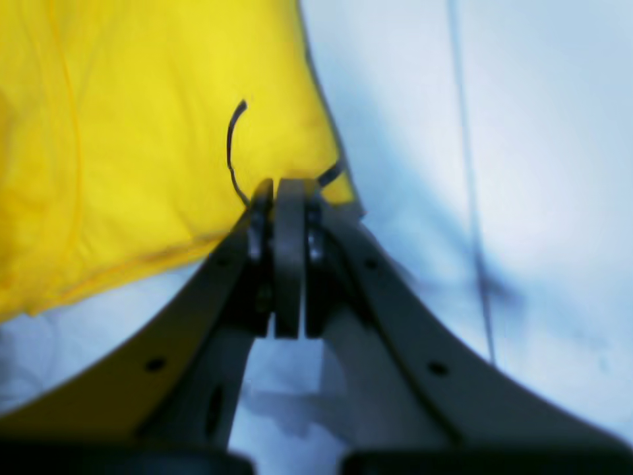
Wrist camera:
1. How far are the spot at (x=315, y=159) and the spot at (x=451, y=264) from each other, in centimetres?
~7.4 cm
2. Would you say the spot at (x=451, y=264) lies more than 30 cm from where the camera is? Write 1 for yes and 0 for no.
0
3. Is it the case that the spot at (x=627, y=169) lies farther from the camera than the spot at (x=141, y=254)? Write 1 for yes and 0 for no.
0
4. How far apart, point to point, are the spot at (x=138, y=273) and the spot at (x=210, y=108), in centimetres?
My estimate is 10.0 cm.
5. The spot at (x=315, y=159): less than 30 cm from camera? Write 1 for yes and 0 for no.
1
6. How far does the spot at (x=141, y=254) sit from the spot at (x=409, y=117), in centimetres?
That's roughly 15.3 cm.
